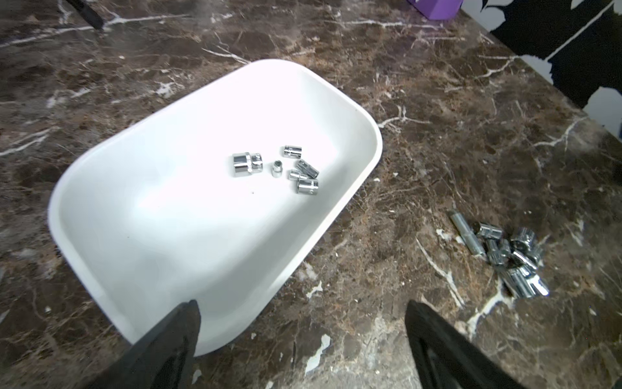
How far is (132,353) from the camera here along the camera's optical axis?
6.5 centimetres

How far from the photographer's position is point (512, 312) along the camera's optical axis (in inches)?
8.59

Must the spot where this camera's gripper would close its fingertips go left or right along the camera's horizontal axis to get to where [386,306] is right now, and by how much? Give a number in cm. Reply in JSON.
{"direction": "right", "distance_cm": 7.5}

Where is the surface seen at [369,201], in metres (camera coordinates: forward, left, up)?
(0.252, -0.073, -0.014)

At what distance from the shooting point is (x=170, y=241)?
19.5cm

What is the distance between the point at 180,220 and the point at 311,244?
13.3 cm

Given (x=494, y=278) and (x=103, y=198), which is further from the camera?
(x=494, y=278)

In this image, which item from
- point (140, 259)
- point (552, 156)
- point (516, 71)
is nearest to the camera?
point (140, 259)

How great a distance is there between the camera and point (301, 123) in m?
0.272

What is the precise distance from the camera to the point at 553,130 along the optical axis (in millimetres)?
371

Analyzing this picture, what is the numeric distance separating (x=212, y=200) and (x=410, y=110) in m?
0.309

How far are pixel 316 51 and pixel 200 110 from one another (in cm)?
25.3

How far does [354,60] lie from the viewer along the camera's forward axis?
1.242 feet

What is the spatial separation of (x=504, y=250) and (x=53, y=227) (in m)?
0.388

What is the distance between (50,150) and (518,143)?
60.6 cm

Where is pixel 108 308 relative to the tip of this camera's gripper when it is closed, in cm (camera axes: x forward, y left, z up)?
(2.1, 10.6, -1.0)

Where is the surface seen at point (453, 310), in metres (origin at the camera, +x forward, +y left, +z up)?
(0.210, -0.142, -0.110)

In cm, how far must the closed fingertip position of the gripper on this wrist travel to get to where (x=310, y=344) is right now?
10.9

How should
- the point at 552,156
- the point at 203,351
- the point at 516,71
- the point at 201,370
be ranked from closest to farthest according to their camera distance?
the point at 203,351, the point at 201,370, the point at 552,156, the point at 516,71

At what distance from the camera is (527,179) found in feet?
1.007

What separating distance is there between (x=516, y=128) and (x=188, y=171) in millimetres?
492

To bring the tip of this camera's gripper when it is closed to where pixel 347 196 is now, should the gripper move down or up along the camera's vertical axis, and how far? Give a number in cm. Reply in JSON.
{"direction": "up", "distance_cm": 4.5}

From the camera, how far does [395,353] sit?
18.6 centimetres

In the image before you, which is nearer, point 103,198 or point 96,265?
point 96,265

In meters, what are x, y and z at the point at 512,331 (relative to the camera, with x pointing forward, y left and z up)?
(0.209, -0.199, -0.128)

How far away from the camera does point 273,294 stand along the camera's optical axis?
0.436 feet

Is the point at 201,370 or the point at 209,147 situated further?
the point at 209,147
